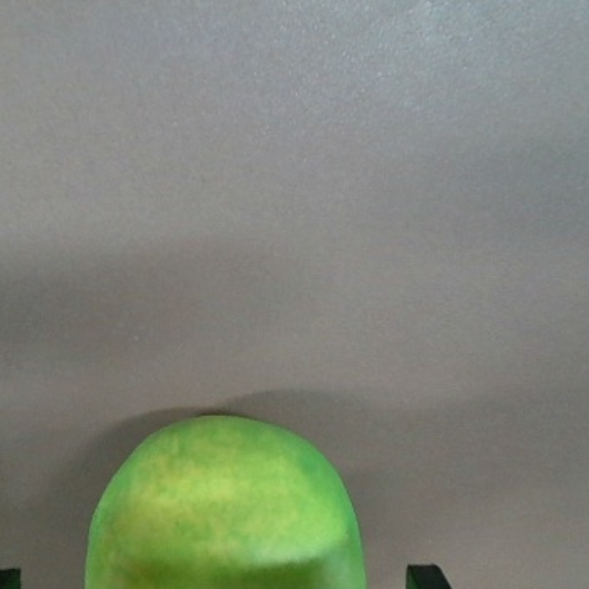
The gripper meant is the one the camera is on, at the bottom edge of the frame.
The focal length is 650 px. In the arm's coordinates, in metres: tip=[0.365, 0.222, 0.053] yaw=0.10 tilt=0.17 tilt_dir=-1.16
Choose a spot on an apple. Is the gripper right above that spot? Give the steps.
Apple: at (221, 561)
Where the gripper would land: (215, 579)
Gap right in the picture ≈ 0.002 m
Gap up in the picture ≈ 0.011 m
Picture right, in the arm's axes = (cos(yaw), sin(yaw)) = (cos(0.10), sin(0.10)) = (0.995, 0.100)
Picture up, in the arm's axes = (-sin(yaw), cos(yaw)) = (-0.100, 0.995)
Move = gap right × picture right + gap up × picture up = 0.002 × (0.995, 0.100) + 0.011 × (-0.100, 0.995) = (0.001, 0.011) m
New position = tip + move = (0.365, 0.222) + (0.001, 0.011) = (0.366, 0.233) m
Length of the move = √(0.001² + 0.011²) = 0.011 m
Lined up (within 0.02 m)? 0.011 < 0.02, so yes
